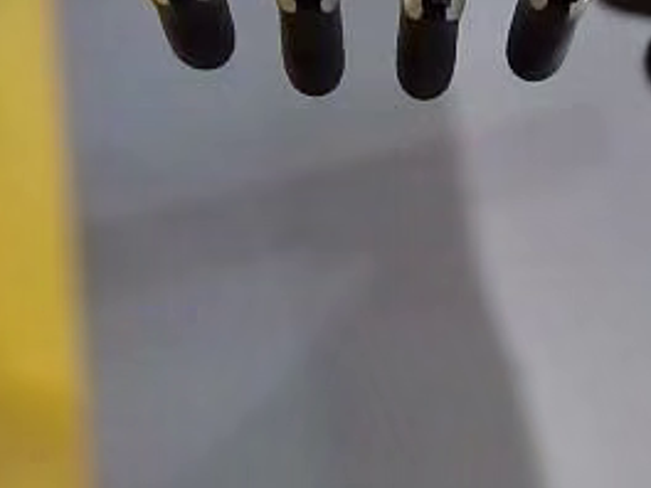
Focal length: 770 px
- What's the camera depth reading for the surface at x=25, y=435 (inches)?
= 15.8
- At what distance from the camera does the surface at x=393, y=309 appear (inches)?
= 29.7
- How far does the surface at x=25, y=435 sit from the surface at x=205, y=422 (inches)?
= 14.0
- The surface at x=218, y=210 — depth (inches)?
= 32.2
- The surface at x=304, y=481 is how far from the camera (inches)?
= 28.1
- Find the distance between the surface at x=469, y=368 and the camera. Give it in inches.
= 28.6
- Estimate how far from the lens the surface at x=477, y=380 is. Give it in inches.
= 28.4
